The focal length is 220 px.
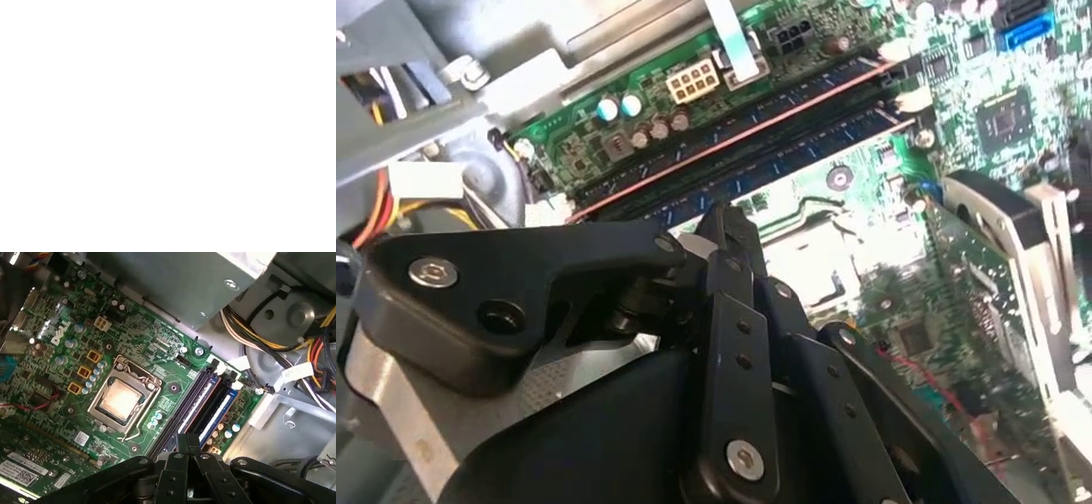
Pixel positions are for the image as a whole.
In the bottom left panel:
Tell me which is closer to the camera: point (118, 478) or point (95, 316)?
point (118, 478)

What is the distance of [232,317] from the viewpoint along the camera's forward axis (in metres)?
0.20

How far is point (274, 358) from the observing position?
0.21 metres

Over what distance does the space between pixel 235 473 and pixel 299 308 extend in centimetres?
19.3

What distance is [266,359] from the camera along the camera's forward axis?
22.8 cm

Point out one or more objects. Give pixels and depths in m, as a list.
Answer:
- green motherboard [59, 358]: 0.206 m
- CPU socket [122, 400]: 0.214 m

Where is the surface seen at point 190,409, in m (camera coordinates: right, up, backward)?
(0.022, -0.031, -0.212)

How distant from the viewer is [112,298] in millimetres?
209

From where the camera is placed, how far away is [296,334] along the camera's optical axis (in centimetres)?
22.5

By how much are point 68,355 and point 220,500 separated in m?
0.19

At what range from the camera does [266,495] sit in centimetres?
9.5

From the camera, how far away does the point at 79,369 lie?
0.684 feet

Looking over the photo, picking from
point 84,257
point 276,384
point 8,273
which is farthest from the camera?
point 276,384

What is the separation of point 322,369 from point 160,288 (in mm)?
173

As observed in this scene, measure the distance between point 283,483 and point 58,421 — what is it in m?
0.21

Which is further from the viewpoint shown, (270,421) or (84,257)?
(270,421)

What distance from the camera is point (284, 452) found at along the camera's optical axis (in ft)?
0.80

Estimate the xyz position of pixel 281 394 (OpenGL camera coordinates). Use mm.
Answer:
(118, -17, -224)
